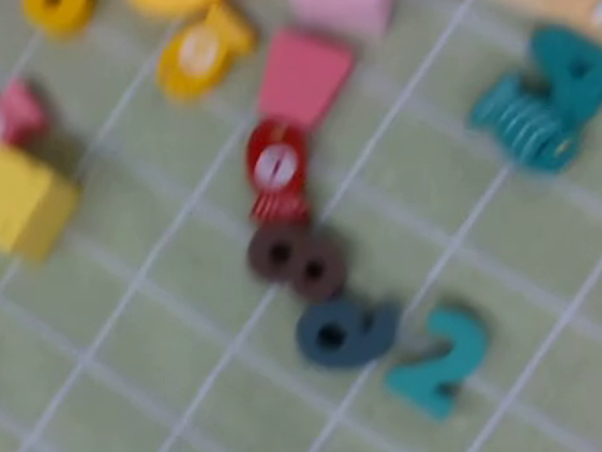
What is the distance between the camera and the spot at (483, 344)?
1) 308 mm
2) 619 mm
3) 436 mm
4) 217 mm
3
The spot at (22, 319) from the spot at (152, 264), distance?
1) 61 mm
2) 29 mm
3) 272 mm
4) 129 mm
1
distance camera the spot at (215, 224)
1) 461 mm
2) 940 mm
3) 658 mm
4) 322 mm
1
how far is the spot at (6, 332) from the spot at (271, 438) in real life
1) 122 mm
2) 78 mm
1
